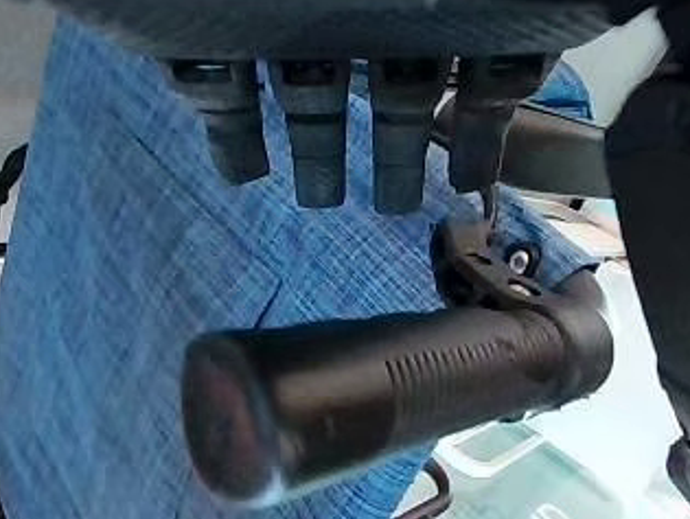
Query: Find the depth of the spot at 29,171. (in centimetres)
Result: I'd say 46.5 centimetres.
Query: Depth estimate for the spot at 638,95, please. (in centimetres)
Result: 6.4 centimetres or so.
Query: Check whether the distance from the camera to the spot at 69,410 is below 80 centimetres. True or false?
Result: True
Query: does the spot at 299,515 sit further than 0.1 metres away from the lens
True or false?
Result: True
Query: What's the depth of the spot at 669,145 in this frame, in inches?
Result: About 2.4 inches from the camera.
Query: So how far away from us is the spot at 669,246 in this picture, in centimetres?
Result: Approximately 6.6 centimetres.
